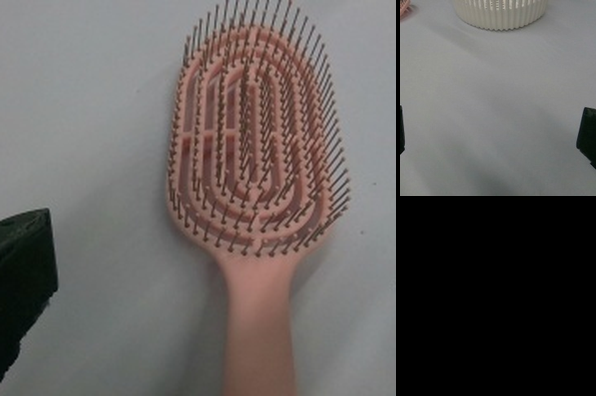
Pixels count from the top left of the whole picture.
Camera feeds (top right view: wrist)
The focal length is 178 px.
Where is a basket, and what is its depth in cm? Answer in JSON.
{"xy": [500, 12], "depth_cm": 22.2}
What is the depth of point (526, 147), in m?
0.144
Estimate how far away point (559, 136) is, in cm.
14.5
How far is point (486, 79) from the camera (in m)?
0.195
